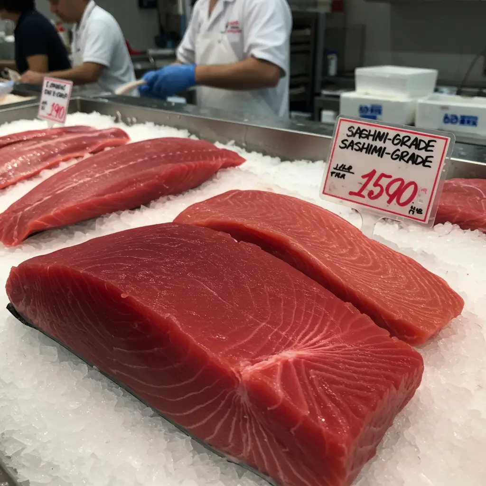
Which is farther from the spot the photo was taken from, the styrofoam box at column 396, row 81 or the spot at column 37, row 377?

styrofoam box at column 396, row 81

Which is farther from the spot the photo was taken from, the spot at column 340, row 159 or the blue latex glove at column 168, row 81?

blue latex glove at column 168, row 81

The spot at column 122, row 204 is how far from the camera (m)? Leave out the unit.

1.36

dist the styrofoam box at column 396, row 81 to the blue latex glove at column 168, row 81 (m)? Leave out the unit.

0.72

